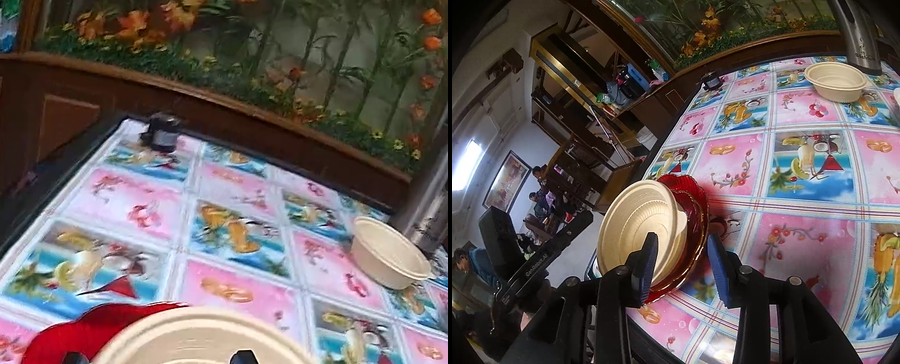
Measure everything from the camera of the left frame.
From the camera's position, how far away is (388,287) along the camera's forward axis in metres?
0.502

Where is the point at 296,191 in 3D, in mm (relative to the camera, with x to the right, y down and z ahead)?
(137, 15, 698)

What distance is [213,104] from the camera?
1.379 m

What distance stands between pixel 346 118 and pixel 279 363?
1458 millimetres

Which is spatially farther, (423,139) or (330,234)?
(423,139)

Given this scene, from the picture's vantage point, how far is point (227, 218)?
502 millimetres

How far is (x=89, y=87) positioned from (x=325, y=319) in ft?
4.077

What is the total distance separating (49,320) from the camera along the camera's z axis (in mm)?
248

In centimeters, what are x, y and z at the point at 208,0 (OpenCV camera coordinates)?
(-3.0, -68.5, 129.0)

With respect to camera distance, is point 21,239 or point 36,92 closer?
point 21,239

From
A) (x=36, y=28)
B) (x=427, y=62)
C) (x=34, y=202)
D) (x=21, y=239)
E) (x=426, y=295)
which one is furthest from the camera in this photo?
(x=427, y=62)

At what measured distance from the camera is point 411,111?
1.511m

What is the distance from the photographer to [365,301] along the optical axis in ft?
1.452

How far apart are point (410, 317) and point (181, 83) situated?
3.820 feet

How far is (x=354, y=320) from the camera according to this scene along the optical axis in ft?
1.299

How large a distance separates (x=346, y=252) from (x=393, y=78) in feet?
3.953

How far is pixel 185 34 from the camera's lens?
4.432 ft

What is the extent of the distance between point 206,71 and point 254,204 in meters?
0.972

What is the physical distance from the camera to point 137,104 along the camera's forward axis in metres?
1.365

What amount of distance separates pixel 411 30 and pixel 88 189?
4.942 feet

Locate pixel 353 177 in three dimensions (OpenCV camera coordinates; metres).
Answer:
(0.539, -0.036, 1.500)

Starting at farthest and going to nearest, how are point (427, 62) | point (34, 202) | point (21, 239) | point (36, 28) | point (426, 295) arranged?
point (427, 62), point (36, 28), point (426, 295), point (34, 202), point (21, 239)

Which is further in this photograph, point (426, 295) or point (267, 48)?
point (267, 48)
